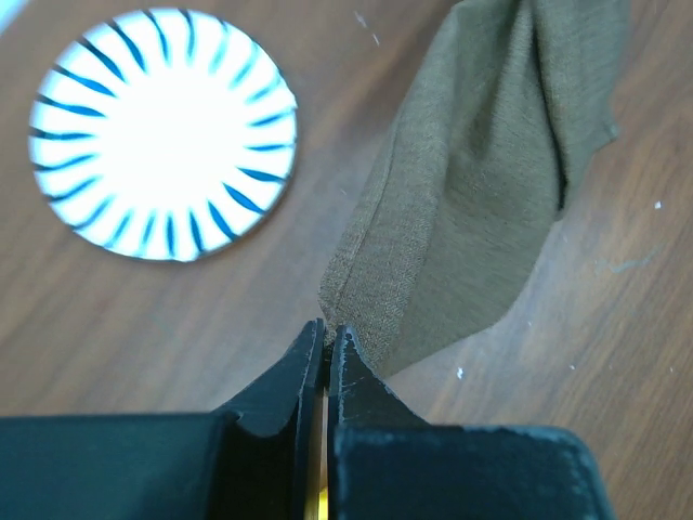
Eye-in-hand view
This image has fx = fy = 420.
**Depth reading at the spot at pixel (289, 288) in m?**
0.327 m

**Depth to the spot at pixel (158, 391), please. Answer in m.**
0.316 m

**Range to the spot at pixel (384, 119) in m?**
0.345 m

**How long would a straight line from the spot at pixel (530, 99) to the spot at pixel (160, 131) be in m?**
0.274 m

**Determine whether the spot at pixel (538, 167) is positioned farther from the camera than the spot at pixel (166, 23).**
No

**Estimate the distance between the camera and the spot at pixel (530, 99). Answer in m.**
0.265 m

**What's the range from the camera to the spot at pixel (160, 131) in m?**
0.333 m

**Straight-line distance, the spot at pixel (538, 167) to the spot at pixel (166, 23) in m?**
0.310 m

